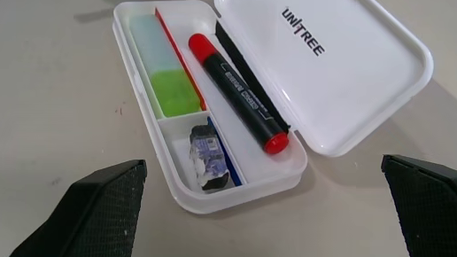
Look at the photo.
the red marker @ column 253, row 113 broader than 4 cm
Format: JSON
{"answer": false}
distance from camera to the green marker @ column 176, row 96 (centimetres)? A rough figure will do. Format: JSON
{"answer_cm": 23}
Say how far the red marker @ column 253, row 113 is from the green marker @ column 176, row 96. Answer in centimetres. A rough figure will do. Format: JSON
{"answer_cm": 5}
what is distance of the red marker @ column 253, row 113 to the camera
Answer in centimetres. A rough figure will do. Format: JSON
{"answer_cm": 23}
